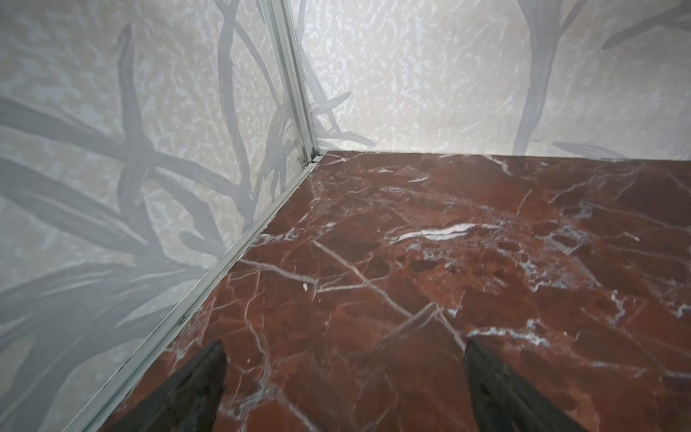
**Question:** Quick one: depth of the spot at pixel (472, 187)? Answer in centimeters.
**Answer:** 33.1 cm

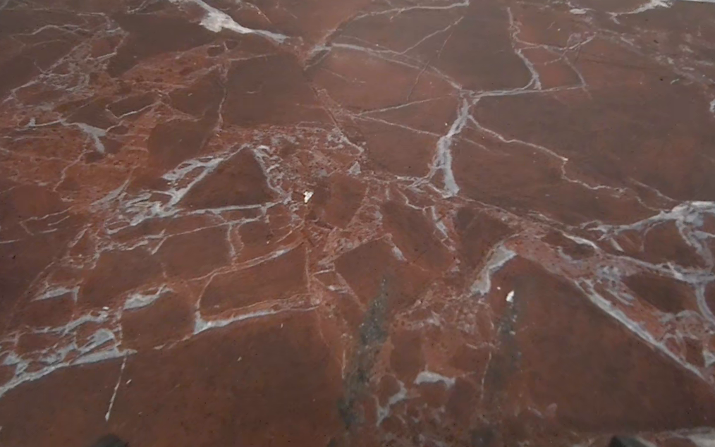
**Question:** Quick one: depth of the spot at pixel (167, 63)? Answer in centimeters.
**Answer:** 29.3 cm

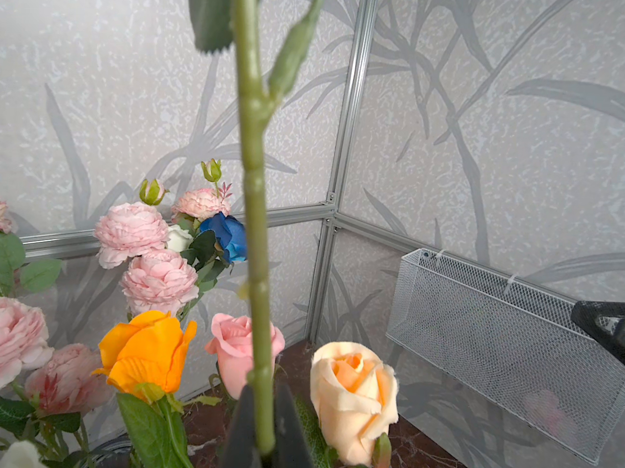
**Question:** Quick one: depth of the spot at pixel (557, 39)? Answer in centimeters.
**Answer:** 59.1 cm

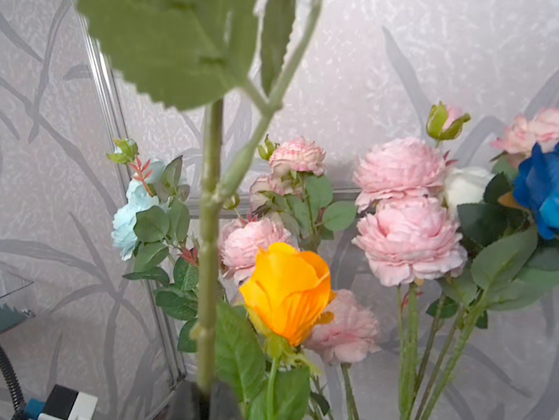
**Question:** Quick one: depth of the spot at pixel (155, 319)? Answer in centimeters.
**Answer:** 91.2 cm

